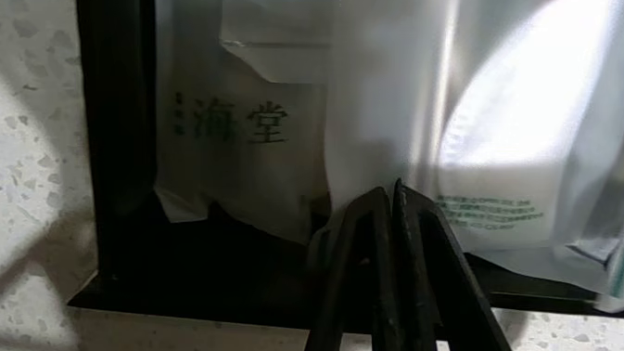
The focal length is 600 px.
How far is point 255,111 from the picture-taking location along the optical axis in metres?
0.14

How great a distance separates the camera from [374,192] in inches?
5.01

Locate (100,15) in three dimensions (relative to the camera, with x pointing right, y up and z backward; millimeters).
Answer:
(-39, 29, -117)

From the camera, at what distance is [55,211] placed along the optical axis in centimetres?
17.8

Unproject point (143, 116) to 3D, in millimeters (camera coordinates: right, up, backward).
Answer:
(-36, 12, -135)

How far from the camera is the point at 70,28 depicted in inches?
6.27

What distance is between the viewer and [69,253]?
0.18 metres

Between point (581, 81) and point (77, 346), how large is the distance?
0.17 meters

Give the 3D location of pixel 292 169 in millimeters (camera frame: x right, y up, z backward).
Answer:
(-4, 1, -140)

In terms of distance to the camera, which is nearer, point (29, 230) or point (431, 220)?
point (431, 220)

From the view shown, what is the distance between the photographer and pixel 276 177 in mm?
141

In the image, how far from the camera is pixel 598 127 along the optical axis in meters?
0.13

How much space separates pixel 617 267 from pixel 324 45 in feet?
0.27

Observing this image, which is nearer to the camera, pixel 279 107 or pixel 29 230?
pixel 279 107

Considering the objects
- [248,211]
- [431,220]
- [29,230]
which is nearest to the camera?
[431,220]

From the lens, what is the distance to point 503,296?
0.442ft

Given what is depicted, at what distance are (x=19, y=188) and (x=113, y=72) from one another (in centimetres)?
7.4

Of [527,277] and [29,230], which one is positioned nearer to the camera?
[527,277]

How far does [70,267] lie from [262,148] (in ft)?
0.28

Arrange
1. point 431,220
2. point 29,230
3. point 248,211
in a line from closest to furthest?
point 431,220 < point 248,211 < point 29,230

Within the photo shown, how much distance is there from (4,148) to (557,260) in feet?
0.49

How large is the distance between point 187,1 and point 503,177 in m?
0.08

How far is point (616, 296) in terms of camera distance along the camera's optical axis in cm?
13.3
